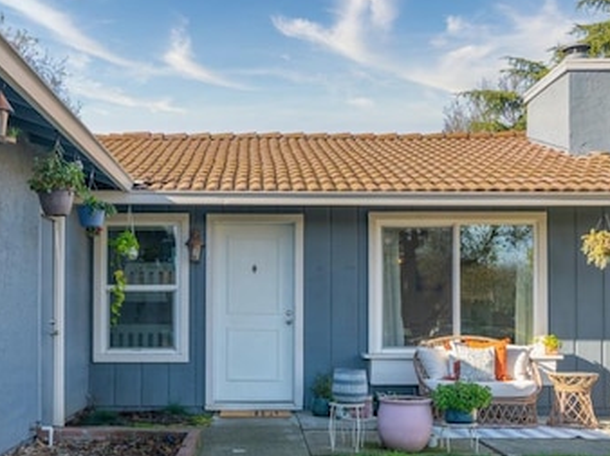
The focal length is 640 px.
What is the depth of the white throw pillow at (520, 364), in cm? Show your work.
Edge pixels: (518, 345), (518, 380)
Physical span ≈ 38.5 cm
Span in pixels = 380 − 345 = 35 px
Depth = focal length × physical span / span in pixels = 640 × 38.5 / 35 = 704.0 cm
